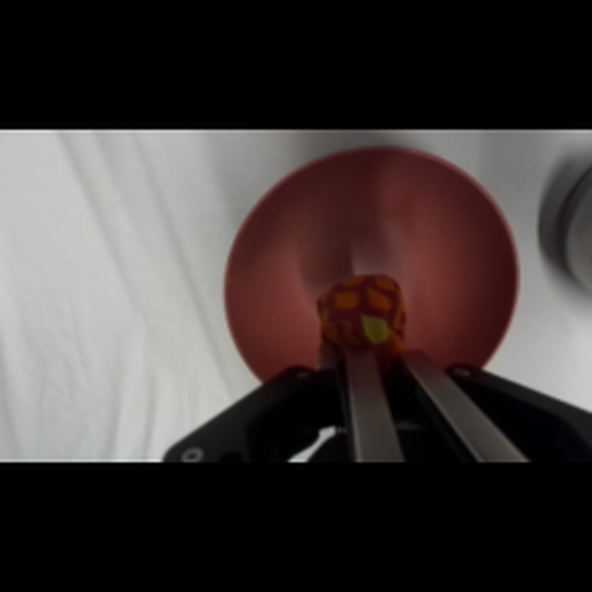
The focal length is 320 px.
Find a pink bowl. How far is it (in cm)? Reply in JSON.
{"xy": [413, 218], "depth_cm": 22.1}
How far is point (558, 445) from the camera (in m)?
0.08
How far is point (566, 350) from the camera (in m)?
0.26
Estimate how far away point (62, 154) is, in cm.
22.8
